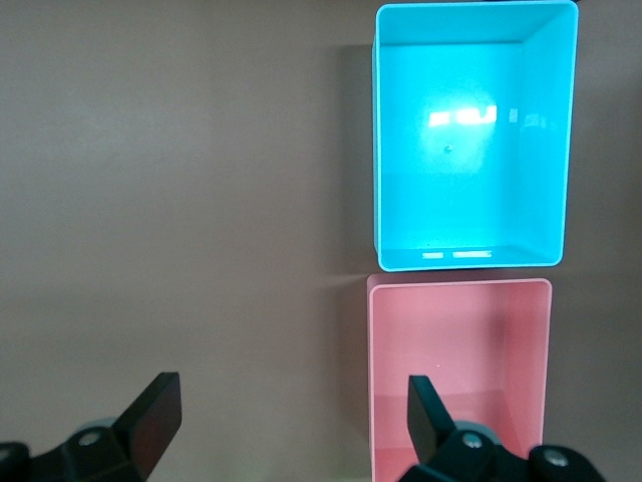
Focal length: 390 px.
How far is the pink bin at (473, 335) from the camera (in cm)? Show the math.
Real size: about 25.3 cm
Edge pixels: (369, 378), (545, 378)
Size in pixels = 545 - 369 = 176 px
Depth = focal length * real size / size in pixels = 390 * 25.3 / 176 = 56.1 cm
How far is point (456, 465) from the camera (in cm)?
9.5
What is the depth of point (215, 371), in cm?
61.7
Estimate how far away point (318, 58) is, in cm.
55.3
